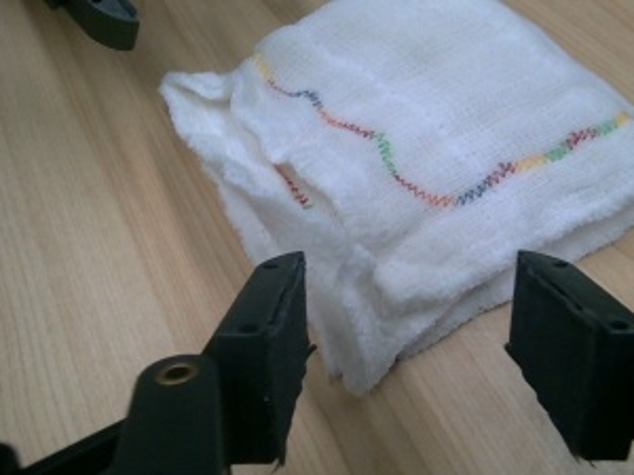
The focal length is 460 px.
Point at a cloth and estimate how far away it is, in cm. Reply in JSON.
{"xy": [417, 148], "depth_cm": 15.1}
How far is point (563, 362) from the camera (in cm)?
7.9
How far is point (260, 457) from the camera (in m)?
0.073
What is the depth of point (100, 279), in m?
0.146
